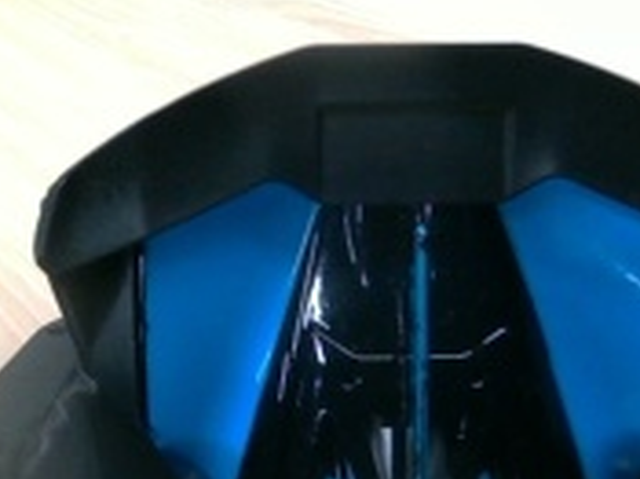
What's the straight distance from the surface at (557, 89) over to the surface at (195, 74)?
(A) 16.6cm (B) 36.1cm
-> B
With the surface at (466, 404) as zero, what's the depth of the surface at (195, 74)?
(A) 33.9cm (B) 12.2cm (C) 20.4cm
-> A
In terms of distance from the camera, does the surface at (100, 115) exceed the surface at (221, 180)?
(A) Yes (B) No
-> A
